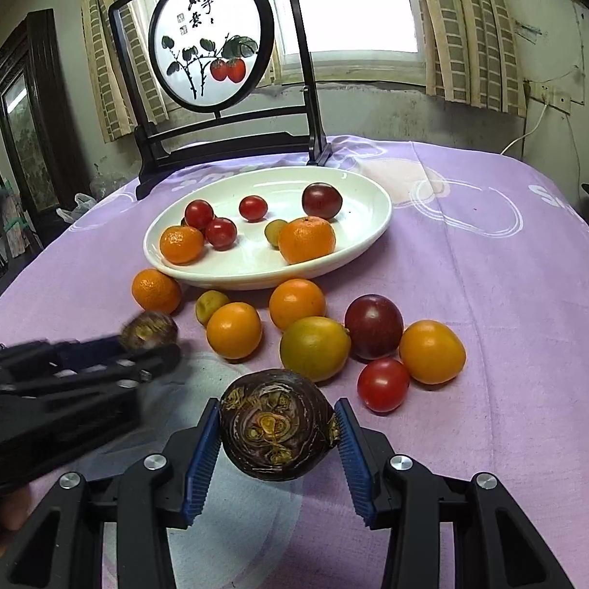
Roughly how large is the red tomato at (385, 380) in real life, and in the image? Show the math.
Real size ≈ 3.0 cm
Opposite edges: (367, 407), (399, 361)
Apparent size = √((399 − 367)² + (407 − 361)²) = 56 px
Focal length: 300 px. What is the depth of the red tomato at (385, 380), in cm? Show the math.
Distance from the camera = focal length × real size / apparent size = 300 × 3.0 / 56 = 16.1 cm
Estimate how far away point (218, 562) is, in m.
0.11
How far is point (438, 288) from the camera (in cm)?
21.4
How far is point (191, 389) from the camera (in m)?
0.19
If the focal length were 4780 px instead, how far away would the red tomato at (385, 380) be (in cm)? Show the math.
Distance from the camera = focal length × real size / apparent size = 4780 × 3.0 / 56 = 256.1 cm
